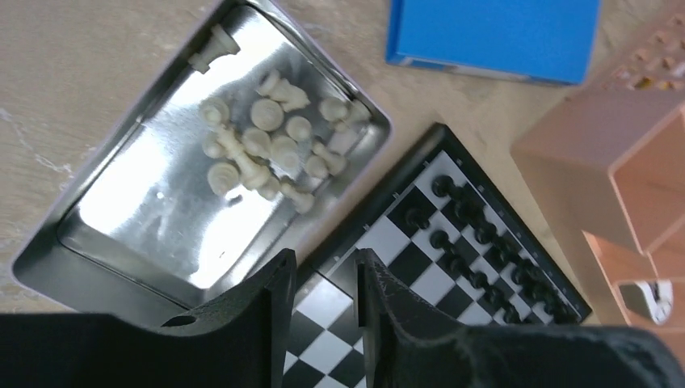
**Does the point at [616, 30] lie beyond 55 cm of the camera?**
nope

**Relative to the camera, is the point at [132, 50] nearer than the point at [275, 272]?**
nope

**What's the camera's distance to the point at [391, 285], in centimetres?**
10.0 cm

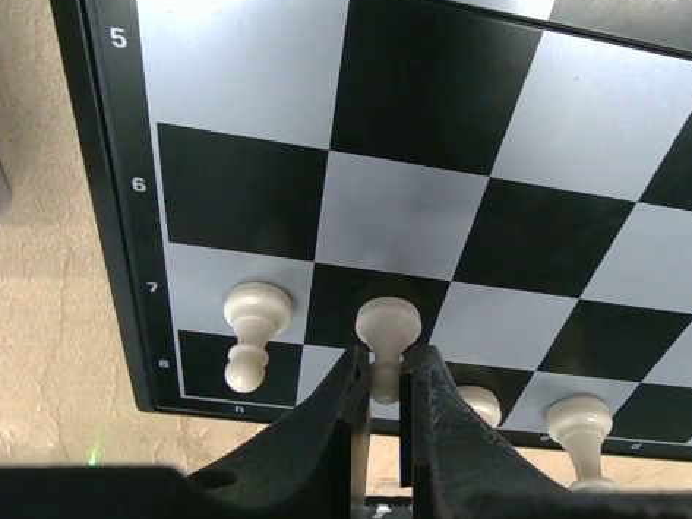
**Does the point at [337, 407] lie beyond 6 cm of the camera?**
yep

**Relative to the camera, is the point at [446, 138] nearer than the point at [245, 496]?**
nope

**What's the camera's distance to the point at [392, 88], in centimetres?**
10.9 cm

